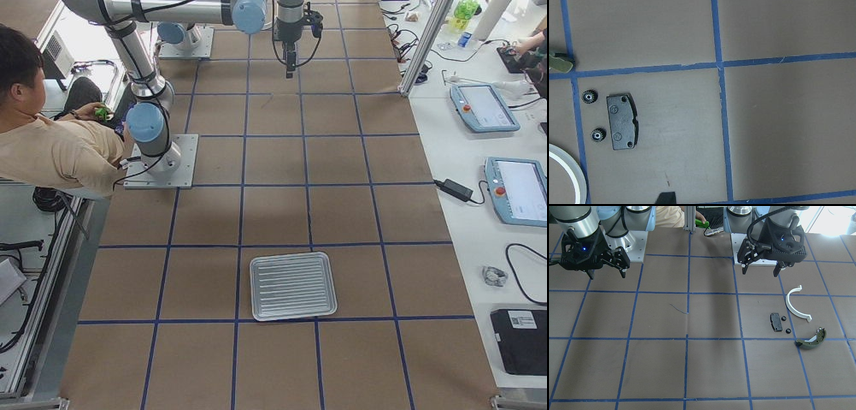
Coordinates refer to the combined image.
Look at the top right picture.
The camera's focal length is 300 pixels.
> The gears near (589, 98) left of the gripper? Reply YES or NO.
YES
